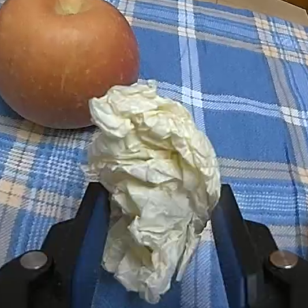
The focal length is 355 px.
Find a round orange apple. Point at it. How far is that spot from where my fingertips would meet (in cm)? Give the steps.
Where the fingertips would meet: at (163, 195), depth ≈ 13.1 cm
Round orange apple: at (63, 56), depth ≈ 14.2 cm
Forward = object depth − fingertip depth = 14.2 − 13.1 = 1.1 cm
Right of the fingertips ≈ -4.1 cm
Down from the fingertips ≈ -5.4 cm
Straight-line distance = √(forward² + right² + down²) = √(1.1² + (-4.1)² + (-5.4)²) = 6.9 cm
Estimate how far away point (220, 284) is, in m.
0.14
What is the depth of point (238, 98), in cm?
22.1
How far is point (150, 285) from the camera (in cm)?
10.2
